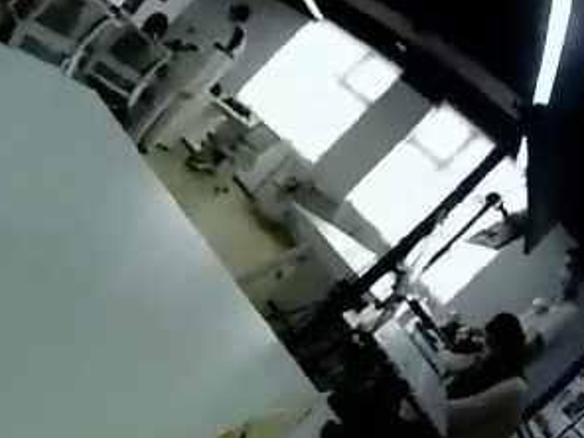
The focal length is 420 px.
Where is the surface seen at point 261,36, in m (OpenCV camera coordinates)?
(-0.390, -2.735, 5.820)

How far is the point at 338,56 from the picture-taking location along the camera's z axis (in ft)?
18.25

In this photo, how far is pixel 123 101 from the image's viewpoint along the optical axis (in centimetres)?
305.7

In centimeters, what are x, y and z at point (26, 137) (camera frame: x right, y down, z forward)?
(-40.2, -13.9, 54.3)

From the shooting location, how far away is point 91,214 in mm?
530

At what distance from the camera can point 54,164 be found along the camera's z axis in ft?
1.80

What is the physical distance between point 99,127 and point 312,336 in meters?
0.66

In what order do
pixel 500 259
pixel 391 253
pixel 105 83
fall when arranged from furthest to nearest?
pixel 500 259 → pixel 105 83 → pixel 391 253

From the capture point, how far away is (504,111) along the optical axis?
12.374ft

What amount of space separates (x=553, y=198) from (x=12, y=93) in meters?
1.14

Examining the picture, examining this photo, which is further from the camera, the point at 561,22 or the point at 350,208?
the point at 350,208

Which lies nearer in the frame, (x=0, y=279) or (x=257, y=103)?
(x=0, y=279)

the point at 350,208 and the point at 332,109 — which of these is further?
the point at 332,109

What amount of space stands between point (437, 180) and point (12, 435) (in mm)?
5049

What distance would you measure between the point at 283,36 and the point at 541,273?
181.91 inches

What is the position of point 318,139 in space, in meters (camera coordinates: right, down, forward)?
(0.358, -1.046, 5.404)

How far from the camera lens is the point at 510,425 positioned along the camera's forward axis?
135.6cm

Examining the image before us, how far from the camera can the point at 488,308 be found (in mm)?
4203

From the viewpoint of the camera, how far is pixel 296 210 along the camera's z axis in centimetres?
227.4

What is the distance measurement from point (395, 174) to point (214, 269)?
4.55m

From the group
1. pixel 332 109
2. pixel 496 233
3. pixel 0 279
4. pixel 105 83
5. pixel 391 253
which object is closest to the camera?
pixel 0 279

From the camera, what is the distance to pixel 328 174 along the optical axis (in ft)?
17.28

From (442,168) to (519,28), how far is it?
2243mm
